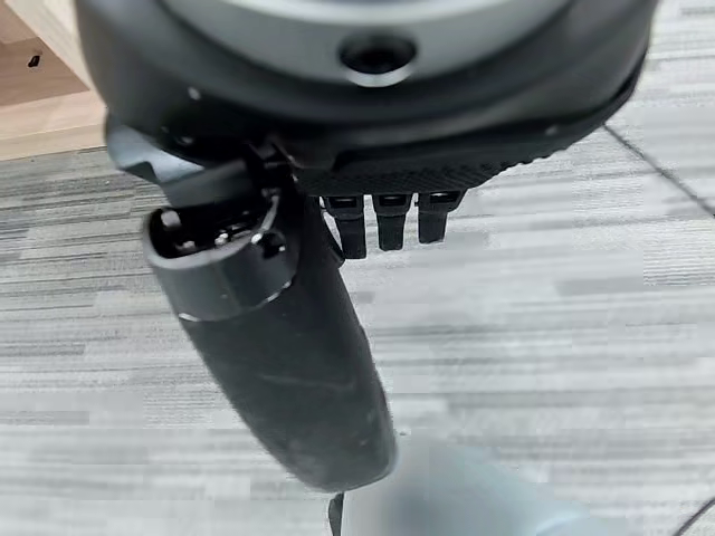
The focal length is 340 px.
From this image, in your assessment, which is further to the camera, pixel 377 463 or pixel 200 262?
pixel 377 463

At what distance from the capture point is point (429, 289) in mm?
593

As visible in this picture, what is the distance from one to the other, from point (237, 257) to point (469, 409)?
53.7 cm

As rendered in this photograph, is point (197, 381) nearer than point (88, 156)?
Yes

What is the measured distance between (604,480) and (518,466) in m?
0.114

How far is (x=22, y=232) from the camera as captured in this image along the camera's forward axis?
0.799m

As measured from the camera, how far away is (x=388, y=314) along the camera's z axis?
1.929ft

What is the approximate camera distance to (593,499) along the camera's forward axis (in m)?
0.462

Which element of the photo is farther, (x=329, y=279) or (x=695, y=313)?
(x=695, y=313)

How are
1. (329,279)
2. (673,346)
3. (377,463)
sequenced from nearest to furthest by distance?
(329,279)
(377,463)
(673,346)

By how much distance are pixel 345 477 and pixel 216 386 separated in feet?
1.840

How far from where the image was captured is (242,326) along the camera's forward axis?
2.72 inches

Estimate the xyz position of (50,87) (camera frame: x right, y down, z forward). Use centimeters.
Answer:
(-76.8, -48.1, 84.4)

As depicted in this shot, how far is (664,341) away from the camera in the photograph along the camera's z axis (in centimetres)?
51.2

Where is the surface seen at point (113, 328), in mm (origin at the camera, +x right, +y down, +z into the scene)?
(-483, 100, 676)

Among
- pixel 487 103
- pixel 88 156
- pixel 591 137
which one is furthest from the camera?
pixel 88 156

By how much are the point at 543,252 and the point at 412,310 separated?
24.7 cm

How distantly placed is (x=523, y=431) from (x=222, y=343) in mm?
550

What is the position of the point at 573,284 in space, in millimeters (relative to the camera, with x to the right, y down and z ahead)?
(358, 9, 559)

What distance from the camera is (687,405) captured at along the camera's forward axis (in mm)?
482

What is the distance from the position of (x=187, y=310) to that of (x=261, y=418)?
3.7cm

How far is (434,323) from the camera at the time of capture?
0.571 m

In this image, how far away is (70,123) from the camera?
78.7 centimetres
